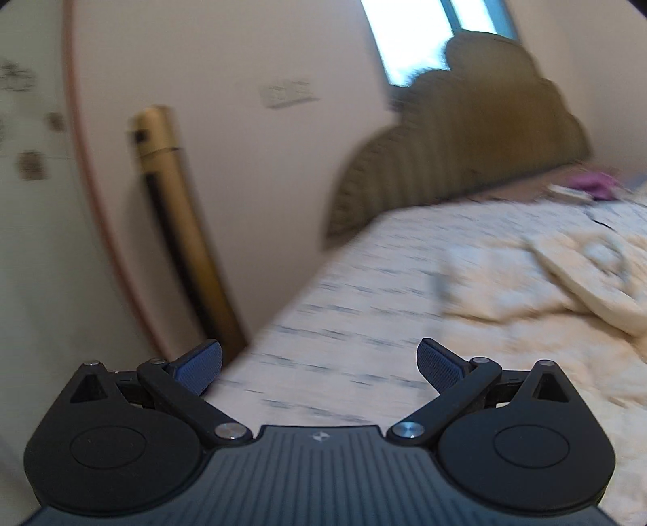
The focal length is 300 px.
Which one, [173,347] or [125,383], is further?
[173,347]

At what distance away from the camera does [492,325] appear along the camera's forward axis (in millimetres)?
326

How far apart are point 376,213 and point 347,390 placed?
873 millimetres

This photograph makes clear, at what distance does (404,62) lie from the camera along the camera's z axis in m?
1.06

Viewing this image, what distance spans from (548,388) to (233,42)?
1.21 meters

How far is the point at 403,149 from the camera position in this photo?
106.6 cm

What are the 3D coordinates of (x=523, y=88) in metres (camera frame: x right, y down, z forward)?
(1.103, -0.964, 1.142)

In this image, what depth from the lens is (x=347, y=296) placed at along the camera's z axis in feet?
1.68

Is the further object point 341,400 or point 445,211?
point 445,211

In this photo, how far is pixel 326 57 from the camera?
945 mm

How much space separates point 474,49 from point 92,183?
1718 millimetres

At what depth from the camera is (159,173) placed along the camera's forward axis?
2.266ft

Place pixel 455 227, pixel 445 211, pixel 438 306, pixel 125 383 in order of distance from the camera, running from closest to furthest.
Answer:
1. pixel 125 383
2. pixel 438 306
3. pixel 455 227
4. pixel 445 211

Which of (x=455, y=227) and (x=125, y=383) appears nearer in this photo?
(x=125, y=383)

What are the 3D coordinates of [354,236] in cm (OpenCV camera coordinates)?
(13.2, -11.6, 113.2)

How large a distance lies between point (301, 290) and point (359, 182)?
0.46m

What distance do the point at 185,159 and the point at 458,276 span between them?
916 mm

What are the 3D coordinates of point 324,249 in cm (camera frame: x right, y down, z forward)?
(1.6, -6.4, 113.0)

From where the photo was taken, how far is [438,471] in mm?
46

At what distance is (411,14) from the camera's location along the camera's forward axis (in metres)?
1.00

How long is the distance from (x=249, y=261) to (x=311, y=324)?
66.1 cm

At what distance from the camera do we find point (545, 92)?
3.925 feet

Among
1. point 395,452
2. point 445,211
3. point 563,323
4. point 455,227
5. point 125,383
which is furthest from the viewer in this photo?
point 445,211
